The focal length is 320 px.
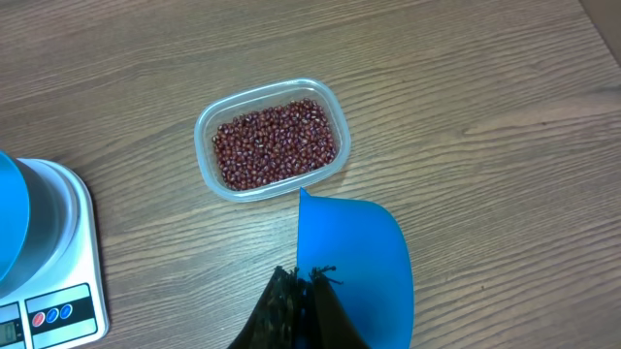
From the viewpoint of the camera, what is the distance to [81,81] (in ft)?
1.394

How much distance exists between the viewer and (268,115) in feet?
1.205

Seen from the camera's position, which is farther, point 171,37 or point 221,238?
point 171,37

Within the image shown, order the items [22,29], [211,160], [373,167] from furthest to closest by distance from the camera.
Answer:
[22,29] > [373,167] > [211,160]

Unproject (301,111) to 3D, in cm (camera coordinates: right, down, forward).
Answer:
(-0.8, -7.2, 37.1)

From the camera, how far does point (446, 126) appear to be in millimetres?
419

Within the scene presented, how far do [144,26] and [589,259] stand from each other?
662 mm

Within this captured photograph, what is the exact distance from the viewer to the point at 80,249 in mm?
351

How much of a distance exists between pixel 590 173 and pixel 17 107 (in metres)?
0.758

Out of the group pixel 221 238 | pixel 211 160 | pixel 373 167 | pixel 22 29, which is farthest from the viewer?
pixel 22 29

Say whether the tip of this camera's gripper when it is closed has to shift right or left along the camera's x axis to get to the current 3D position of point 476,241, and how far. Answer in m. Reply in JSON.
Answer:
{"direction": "right", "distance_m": 0.207}

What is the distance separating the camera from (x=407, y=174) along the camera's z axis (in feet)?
1.316

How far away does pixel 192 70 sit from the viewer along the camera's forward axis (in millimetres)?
432

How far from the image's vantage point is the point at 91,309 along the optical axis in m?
0.340

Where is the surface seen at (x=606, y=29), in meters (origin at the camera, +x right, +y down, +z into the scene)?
(0.433, -0.207, 0.453)

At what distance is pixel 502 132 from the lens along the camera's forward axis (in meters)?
0.418

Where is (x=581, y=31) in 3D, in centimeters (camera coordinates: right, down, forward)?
(40.4, -20.8, 46.0)

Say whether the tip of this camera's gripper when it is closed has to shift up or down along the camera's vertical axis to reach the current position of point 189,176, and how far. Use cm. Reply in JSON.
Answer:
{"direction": "up", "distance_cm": 3.0}

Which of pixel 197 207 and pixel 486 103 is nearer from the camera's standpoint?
pixel 197 207

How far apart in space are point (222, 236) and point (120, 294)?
132mm

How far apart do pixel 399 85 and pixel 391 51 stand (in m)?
0.054

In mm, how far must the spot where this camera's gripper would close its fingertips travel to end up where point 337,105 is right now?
274

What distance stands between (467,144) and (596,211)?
0.178 meters

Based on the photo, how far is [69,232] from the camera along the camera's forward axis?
344 millimetres

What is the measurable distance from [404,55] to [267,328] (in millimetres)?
454

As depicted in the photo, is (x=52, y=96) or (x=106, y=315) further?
(x=52, y=96)

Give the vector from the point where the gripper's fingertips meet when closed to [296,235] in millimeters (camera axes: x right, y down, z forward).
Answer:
(-13, 41, 286)
